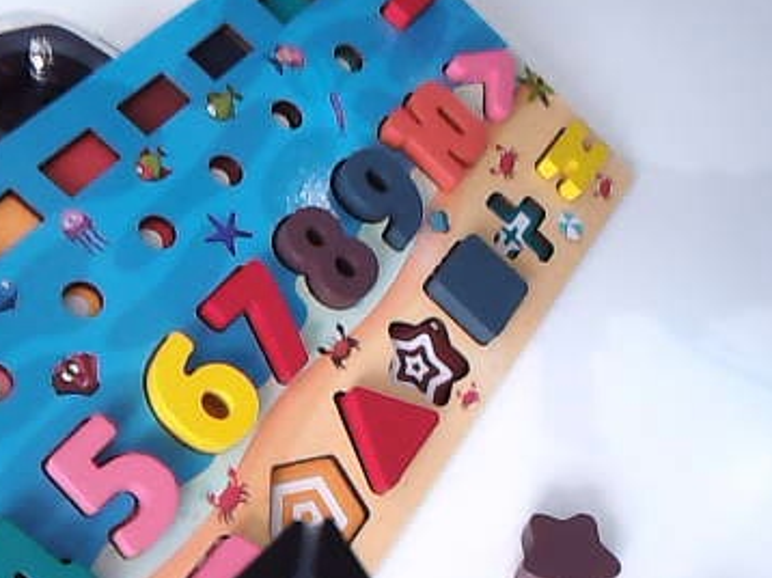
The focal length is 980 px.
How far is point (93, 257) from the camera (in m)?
0.300
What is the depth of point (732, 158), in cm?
45.7
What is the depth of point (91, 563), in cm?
26.7
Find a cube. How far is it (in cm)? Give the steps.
Location: (479, 287)
Endpoints: (444, 258), (510, 319)
Apparent span = sqrt((510 - 444)**2 + (319 - 258)**2) = 90 px
Physical span ~ 3.3 cm
Distance = focal length * physical span / apparent span = 980 * 3.3 / 90 = 35.9 cm
